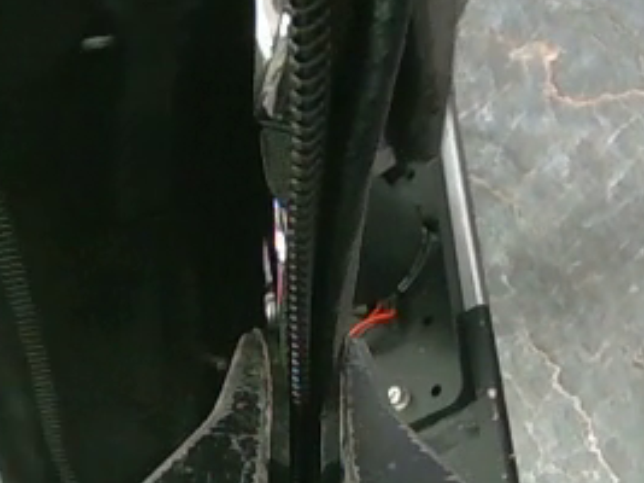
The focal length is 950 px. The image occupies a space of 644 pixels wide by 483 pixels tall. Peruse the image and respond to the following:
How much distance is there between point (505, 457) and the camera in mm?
403

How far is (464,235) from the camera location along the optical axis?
1.601 ft

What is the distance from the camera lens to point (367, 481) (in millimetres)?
89

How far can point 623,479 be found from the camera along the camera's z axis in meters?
0.360

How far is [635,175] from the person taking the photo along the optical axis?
428mm

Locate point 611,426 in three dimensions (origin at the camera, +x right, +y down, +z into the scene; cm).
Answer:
(11.5, 7.3, 37.4)

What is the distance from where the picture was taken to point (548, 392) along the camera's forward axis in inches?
15.89

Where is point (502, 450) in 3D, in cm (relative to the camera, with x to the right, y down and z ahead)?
(7.8, 9.0, 40.6)

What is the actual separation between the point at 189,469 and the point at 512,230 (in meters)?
0.389

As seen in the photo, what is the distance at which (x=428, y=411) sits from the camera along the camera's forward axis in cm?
43.7

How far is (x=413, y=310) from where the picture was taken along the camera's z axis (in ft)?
1.549

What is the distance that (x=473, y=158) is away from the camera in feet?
1.687

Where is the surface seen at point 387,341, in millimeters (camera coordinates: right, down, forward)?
(33, 50, 474)
